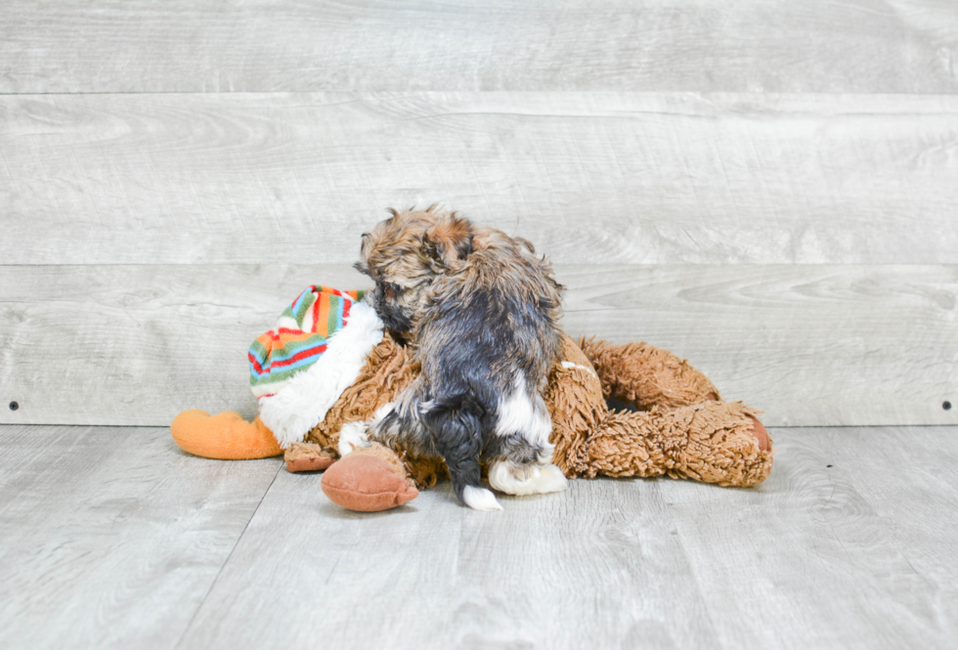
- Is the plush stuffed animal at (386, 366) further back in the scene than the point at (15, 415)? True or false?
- False
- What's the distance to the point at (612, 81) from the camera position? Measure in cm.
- It's about 96.8 cm away.
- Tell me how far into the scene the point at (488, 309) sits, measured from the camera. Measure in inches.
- Roughly 32.0 in from the viewpoint.
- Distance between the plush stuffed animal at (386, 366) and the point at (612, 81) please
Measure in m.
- That's roughly 0.325 m.
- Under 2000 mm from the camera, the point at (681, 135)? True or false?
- True
